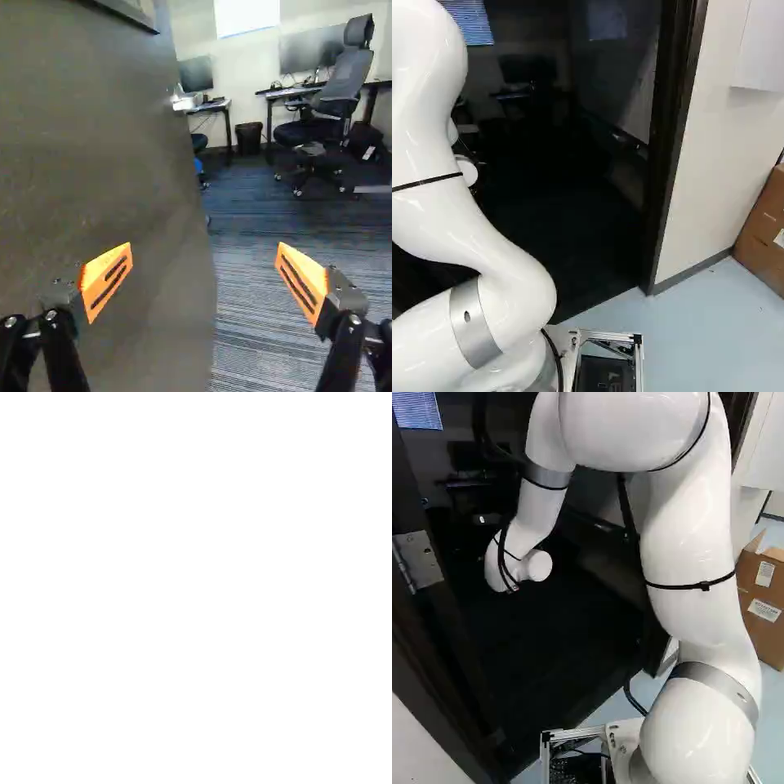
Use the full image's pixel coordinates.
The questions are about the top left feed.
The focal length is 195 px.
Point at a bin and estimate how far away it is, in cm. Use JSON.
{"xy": [248, 136], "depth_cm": 265.5}
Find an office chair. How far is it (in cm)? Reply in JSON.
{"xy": [331, 90], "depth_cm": 156.5}
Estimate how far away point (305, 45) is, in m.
2.095
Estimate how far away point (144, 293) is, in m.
0.346
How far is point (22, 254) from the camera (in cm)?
16.1
